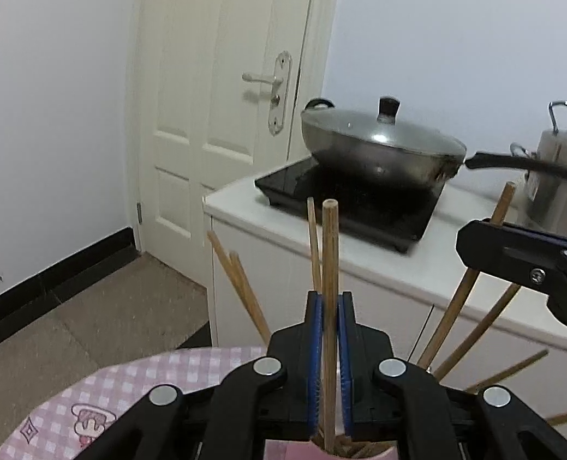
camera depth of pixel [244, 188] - 62.5 centimetres.
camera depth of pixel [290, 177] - 59.0 centimetres.
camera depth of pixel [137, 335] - 122.0 centimetres.
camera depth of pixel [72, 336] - 114.4 centimetres.
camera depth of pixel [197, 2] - 99.1 centimetres.
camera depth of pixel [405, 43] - 71.0 centimetres.
